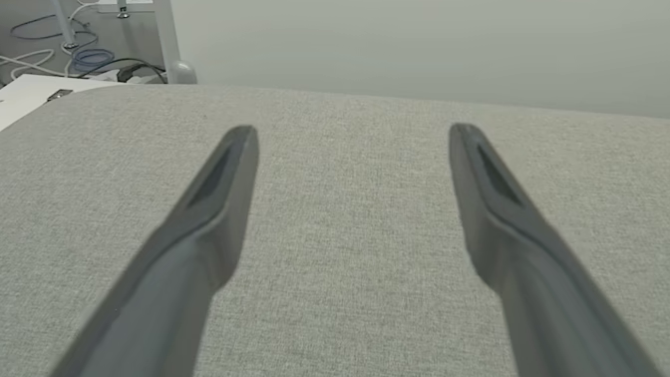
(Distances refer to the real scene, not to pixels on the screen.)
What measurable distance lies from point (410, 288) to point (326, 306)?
0.05 meters

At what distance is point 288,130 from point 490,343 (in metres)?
0.23

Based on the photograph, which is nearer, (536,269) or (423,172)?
(536,269)

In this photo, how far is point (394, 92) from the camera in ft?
2.36

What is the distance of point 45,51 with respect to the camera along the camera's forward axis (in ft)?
4.47

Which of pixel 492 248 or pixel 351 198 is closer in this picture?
pixel 492 248

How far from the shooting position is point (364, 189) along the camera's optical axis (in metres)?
0.34

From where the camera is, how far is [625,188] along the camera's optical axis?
13.66 inches

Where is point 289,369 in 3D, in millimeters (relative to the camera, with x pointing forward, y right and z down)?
(251, -22, 86)

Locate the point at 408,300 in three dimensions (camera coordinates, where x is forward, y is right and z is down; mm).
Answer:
(278, 40, 60)

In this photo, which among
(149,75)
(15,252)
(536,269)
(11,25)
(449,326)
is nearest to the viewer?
(536,269)

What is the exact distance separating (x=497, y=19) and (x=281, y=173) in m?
0.41

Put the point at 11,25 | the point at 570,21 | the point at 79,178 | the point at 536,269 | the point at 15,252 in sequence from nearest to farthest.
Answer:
the point at 536,269
the point at 15,252
the point at 79,178
the point at 570,21
the point at 11,25

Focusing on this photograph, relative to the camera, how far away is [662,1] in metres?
0.56

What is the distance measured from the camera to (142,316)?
67mm

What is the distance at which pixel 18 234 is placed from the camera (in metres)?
0.32

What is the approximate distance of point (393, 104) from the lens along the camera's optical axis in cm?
45.7

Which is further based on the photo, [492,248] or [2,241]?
[2,241]

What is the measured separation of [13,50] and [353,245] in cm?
151.0

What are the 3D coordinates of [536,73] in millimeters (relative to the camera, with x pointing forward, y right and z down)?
(652, 281, -159)

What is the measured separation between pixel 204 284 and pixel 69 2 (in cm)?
202.3

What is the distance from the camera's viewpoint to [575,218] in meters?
0.32

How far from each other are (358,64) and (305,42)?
0.09 meters
